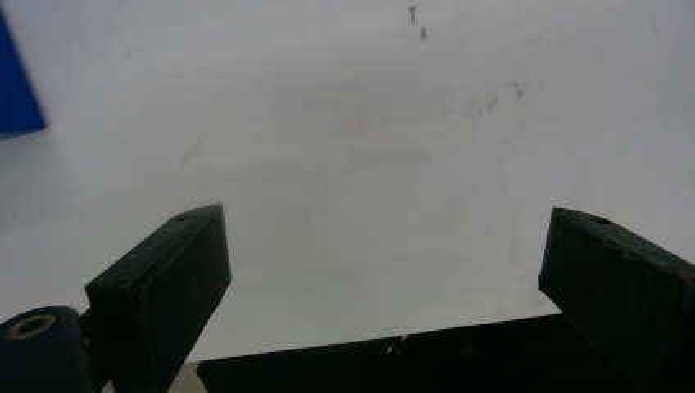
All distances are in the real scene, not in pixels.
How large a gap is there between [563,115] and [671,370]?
136 mm

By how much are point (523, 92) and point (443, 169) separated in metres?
0.051

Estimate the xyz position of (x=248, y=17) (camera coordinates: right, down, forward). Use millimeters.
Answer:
(-45, -81, 159)

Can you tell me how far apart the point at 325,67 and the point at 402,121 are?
0.144 feet

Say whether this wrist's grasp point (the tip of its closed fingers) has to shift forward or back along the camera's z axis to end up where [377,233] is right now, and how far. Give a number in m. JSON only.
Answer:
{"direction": "forward", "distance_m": 0.071}

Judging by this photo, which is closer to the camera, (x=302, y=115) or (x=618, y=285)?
(x=618, y=285)

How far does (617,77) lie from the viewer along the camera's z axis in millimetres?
164

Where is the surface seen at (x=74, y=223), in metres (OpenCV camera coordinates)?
(-0.143, 0.014, 0.185)

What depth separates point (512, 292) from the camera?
0.192 metres

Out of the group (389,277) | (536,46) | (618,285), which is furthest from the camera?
(389,277)

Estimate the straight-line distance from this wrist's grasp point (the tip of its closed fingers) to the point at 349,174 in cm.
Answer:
6.6

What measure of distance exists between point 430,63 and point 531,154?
6.7 centimetres

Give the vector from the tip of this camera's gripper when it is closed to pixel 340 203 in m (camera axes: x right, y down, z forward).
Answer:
(-0.014, -0.004, 0.067)

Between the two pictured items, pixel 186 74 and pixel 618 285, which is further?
pixel 186 74

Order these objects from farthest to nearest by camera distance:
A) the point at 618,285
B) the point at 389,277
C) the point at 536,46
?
the point at 389,277, the point at 536,46, the point at 618,285

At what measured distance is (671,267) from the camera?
6.0 cm

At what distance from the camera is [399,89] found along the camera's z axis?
166mm

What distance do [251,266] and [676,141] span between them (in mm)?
220

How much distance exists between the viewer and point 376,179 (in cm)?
17.7

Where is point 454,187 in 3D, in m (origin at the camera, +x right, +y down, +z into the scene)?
(0.053, -0.005, 0.178)

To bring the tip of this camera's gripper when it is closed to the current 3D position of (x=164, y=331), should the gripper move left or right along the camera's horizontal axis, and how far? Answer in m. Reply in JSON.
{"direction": "left", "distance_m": 0.044}

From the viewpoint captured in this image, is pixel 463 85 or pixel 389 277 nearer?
pixel 463 85

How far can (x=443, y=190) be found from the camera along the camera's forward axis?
0.178 metres

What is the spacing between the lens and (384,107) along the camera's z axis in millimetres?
168

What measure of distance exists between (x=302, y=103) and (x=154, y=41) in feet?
0.239

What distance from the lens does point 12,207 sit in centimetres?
18.3

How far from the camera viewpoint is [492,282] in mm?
190
